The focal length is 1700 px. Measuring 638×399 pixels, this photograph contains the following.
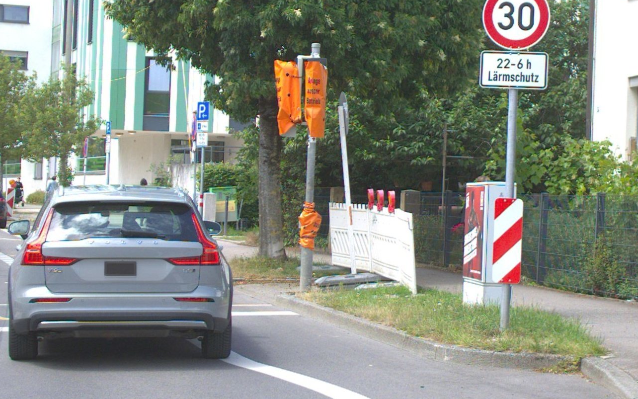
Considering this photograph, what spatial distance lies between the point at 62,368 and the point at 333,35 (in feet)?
35.7

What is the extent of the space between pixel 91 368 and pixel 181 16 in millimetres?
12575

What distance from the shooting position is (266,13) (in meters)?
24.2

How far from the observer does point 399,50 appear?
24653 millimetres

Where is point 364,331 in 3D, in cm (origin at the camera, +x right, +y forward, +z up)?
(46, 1725, -133)

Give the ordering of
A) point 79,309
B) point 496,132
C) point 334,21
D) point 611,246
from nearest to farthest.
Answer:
point 79,309, point 611,246, point 334,21, point 496,132

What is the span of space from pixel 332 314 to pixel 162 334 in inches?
230

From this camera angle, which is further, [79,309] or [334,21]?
[334,21]

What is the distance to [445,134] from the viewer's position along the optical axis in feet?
119

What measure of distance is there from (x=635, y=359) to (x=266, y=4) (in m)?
11.4

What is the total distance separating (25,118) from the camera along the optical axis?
2970 inches

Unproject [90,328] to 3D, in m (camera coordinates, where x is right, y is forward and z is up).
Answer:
(-1.75, 13.03, -0.98)

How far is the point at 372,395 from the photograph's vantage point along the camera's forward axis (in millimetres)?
12319

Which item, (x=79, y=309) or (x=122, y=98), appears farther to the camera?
(x=122, y=98)

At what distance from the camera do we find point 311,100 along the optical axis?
75.3 feet

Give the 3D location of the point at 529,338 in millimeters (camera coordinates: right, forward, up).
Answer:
(1804, 14594, -1186)

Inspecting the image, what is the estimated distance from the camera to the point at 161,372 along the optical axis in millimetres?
13473

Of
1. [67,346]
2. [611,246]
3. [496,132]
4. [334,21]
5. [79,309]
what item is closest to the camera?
[79,309]

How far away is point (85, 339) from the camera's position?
13.8 metres

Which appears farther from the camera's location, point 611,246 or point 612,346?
point 611,246

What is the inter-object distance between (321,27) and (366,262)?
11.1ft

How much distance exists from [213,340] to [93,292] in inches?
50.3

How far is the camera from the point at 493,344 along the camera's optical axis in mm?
14468
